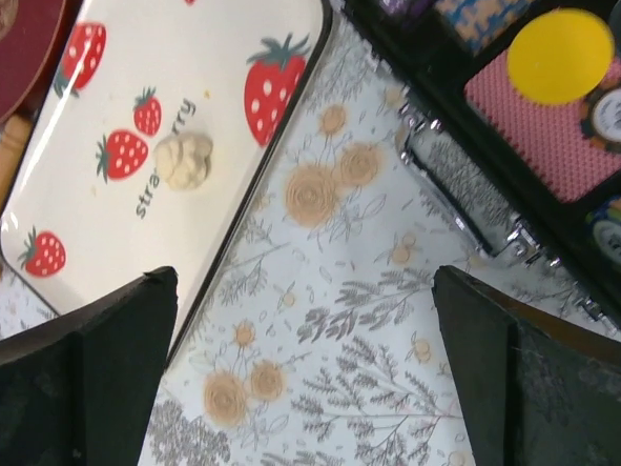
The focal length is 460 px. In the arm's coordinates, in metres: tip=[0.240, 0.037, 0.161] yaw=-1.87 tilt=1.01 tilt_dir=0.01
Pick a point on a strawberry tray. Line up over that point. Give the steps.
Strawberry tray: at (200, 34)
Going straight down, the gripper lands at: (417, 260)
Offset right in the image ≈ -0.175 m
Offset up in the image ≈ 0.186 m
Image right, in the arm's axes = (cos(yaw), sin(yaw)) = (cos(-1.87), sin(-1.87)) = (-0.295, -0.956)
Image up, in the arm's axes = (-sin(yaw), cos(yaw)) = (0.956, -0.295)
Move = offset right × image right + offset up × image up = -0.175 × (-0.295, -0.956) + 0.186 × (0.956, -0.295) = (0.229, 0.112) m
Goal = tip + move = (0.240, 0.037) + (0.229, 0.112) = (0.469, 0.149) m
Length of the move = √(0.229² + 0.112²) = 0.255 m
Lined up before the move (within 0.02 m)? 0.255 ≥ 0.02, so no
